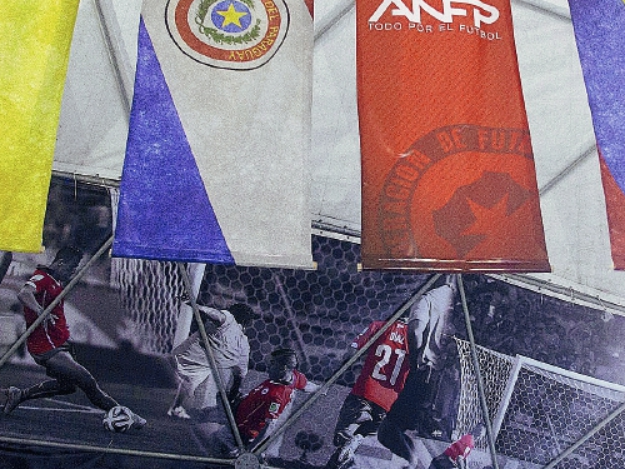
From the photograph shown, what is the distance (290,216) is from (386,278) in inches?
194

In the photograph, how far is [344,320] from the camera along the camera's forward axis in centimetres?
1051

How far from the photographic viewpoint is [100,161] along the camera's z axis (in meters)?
10.1

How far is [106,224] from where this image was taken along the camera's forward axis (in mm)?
10188

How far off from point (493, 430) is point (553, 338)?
3.60 ft

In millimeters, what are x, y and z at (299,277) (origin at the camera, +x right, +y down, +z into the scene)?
(-120, 411, 10511)

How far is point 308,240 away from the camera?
5850 mm

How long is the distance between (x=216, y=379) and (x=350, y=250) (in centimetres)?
177

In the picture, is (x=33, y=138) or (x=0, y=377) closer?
(x=33, y=138)

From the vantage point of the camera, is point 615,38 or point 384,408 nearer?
point 615,38

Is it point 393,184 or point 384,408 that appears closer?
point 393,184

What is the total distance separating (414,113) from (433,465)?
5.31 meters

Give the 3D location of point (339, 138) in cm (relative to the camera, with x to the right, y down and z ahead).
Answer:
(25, -89, 1007)

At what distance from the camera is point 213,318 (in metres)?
10.3

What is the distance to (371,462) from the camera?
34.2 feet

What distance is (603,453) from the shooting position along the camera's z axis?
421 inches

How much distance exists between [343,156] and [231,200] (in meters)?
4.44

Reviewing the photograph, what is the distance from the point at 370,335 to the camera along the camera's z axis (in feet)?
34.6

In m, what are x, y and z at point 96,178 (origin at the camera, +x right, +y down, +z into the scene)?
(-1.96, -0.51, 10.15)

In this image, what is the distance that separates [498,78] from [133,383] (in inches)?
203

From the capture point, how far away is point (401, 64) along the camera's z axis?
6.31m
